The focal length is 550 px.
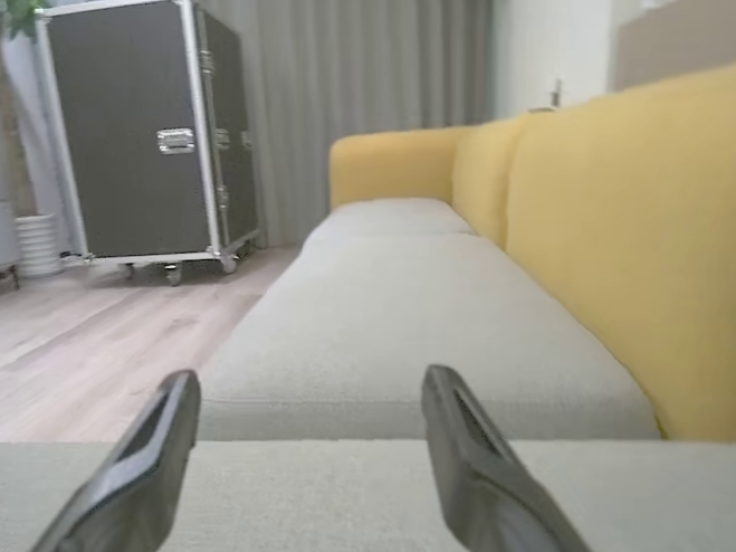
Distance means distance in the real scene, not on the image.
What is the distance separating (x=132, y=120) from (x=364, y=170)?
1.108 m

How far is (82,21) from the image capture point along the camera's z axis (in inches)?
95.11

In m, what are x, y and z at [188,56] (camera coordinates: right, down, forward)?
(-0.790, -0.957, 2.451)

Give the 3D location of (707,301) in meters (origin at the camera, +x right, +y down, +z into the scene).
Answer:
(0.340, 0.027, 0.593)

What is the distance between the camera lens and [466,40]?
11.394ft

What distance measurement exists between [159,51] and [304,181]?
1345 mm

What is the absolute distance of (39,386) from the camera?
1498 millimetres

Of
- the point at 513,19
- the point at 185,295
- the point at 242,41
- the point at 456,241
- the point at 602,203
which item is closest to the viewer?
the point at 602,203

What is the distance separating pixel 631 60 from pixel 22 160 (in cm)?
298.9

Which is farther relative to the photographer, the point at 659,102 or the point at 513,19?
the point at 513,19

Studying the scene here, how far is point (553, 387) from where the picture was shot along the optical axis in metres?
0.639

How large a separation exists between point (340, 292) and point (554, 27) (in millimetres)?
1751

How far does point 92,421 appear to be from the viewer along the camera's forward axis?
1.273 meters

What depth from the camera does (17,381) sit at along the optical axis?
5.042 ft

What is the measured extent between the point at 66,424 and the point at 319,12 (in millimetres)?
2950

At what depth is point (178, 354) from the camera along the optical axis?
5.614 feet

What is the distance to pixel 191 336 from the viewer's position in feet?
6.206

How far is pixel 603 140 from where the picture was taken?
921 mm

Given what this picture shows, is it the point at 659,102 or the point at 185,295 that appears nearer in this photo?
the point at 659,102

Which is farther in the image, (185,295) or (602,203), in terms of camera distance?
(185,295)

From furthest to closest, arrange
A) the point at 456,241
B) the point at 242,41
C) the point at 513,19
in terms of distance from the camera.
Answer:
the point at 242,41
the point at 513,19
the point at 456,241

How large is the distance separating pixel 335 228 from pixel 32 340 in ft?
3.916

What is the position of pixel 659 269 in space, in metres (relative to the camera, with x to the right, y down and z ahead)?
(0.337, -0.005, 0.688)
